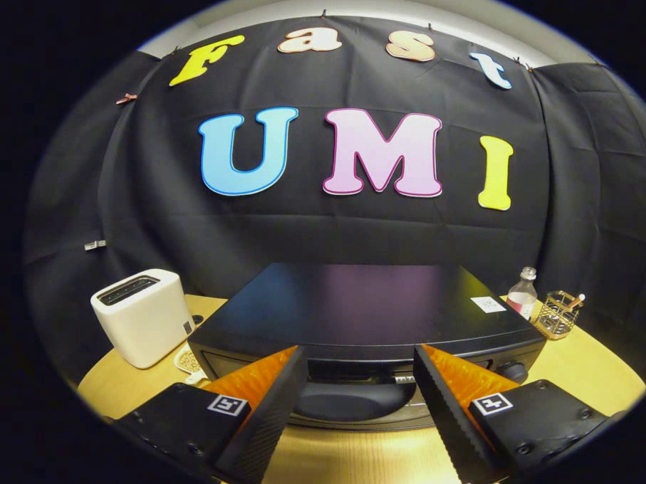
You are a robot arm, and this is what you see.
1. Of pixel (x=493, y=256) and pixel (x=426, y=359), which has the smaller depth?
pixel (x=426, y=359)
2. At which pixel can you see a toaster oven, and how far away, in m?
(x=364, y=313), 0.20m
